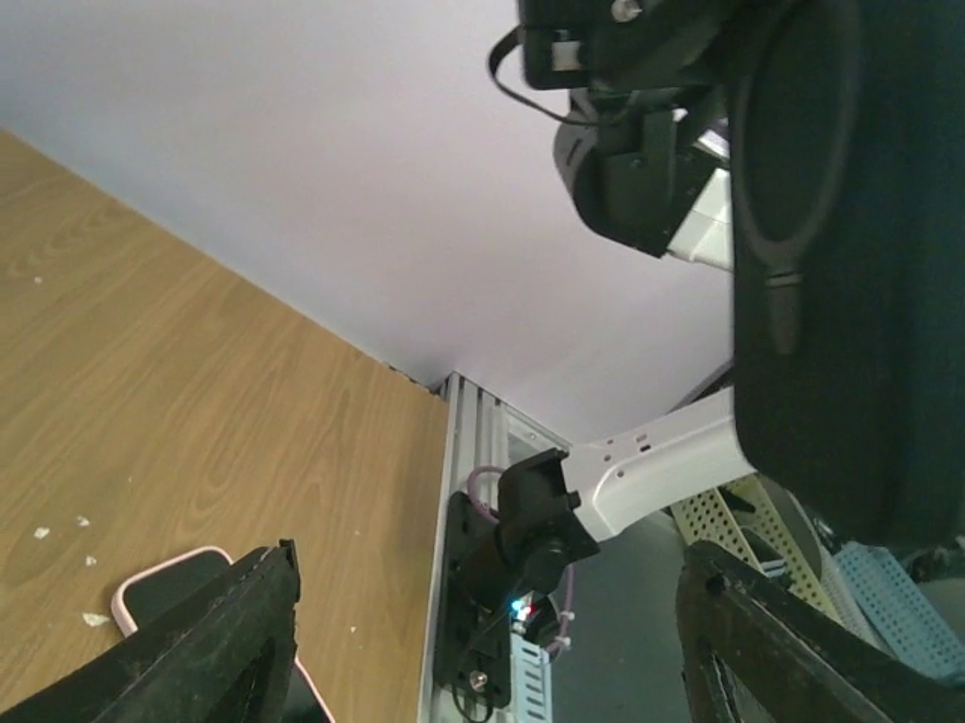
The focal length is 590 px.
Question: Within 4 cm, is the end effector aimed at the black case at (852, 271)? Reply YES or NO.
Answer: NO.

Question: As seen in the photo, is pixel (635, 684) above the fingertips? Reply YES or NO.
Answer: NO.

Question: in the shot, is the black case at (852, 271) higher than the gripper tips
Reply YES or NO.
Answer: YES.

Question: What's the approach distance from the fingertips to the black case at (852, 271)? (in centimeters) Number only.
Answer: 2.0

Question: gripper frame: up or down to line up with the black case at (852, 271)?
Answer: up

